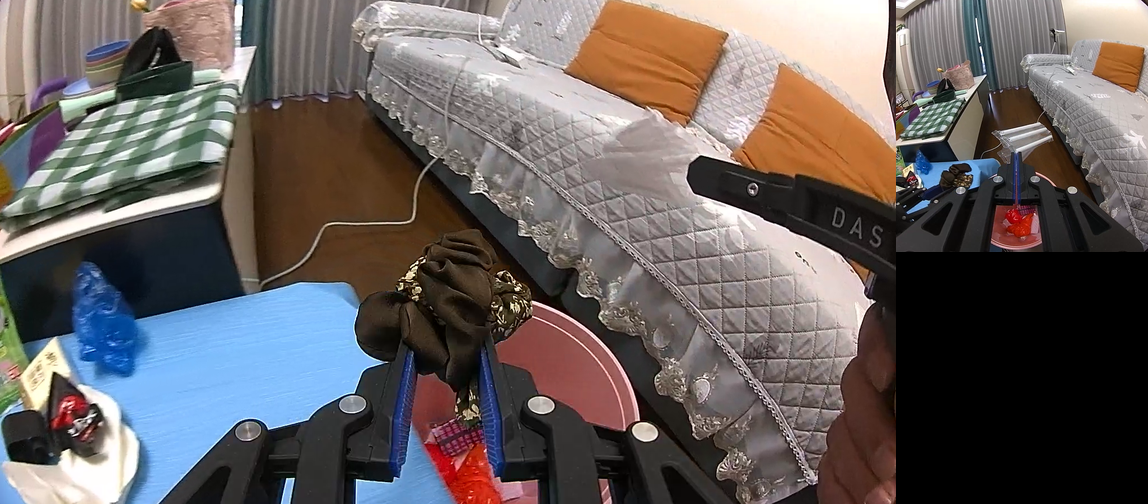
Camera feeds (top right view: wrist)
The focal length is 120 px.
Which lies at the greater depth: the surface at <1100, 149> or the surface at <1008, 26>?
The surface at <1008, 26> sits farther back.
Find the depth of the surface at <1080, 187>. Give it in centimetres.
Depth: 51.8cm.
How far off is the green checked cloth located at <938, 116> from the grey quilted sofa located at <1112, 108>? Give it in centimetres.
Around 68.8cm.
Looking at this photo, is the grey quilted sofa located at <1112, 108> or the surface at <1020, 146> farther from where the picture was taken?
It's the grey quilted sofa located at <1112, 108>.
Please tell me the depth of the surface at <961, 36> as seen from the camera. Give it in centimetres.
About 136.9cm.
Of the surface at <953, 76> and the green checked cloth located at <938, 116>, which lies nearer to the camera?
It looks like the green checked cloth located at <938, 116> is nearer.
